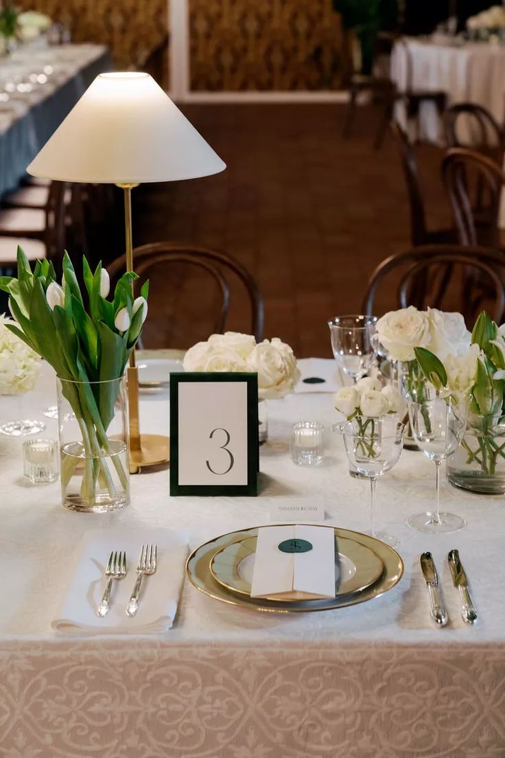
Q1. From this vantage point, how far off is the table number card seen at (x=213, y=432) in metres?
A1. By my estimate, the table number card seen at (x=213, y=432) is 2.56 m from the camera.

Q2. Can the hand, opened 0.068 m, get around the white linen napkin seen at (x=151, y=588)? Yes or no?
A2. No

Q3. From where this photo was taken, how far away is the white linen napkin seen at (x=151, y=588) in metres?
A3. The range from the camera to the white linen napkin seen at (x=151, y=588) is 2.27 m.

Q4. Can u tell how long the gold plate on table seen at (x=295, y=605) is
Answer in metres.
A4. Measured end to end, the gold plate on table seen at (x=295, y=605) is approximately 0.30 m.

